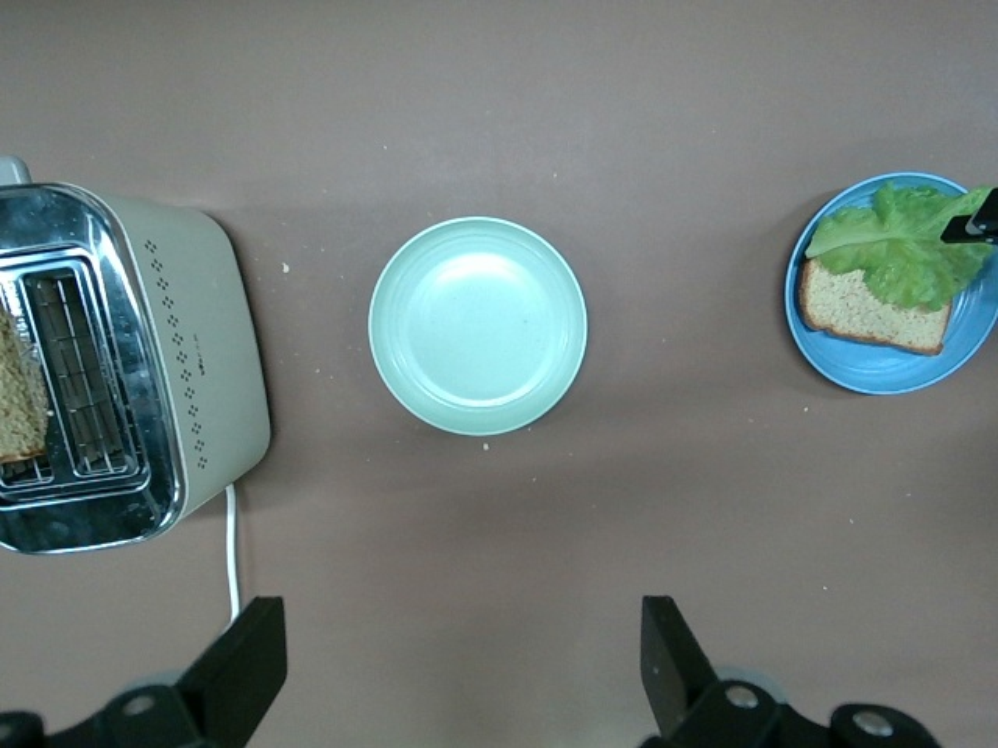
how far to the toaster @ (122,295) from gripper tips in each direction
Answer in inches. 9.4 inches to the left, 3.8 inches up and 9.2 inches forward, relative to the hand.
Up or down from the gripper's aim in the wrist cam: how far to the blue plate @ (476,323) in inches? Go 3.1 inches up.
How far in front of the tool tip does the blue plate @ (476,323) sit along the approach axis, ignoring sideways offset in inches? 16.0 inches in the pointing direction.
